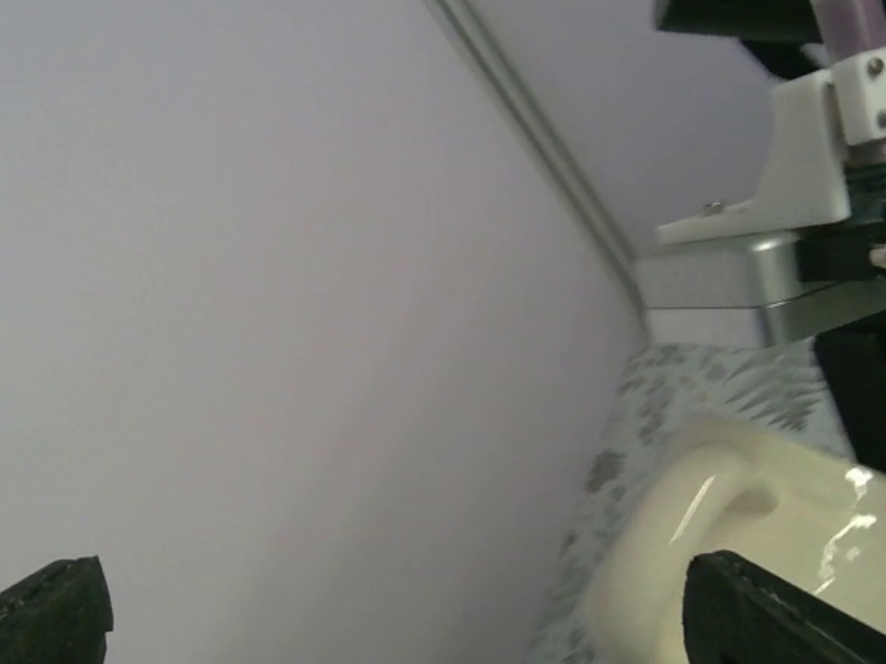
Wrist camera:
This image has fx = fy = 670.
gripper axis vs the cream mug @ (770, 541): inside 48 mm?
no
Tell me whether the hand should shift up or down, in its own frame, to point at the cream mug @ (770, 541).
down
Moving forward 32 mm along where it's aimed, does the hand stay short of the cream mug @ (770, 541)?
yes
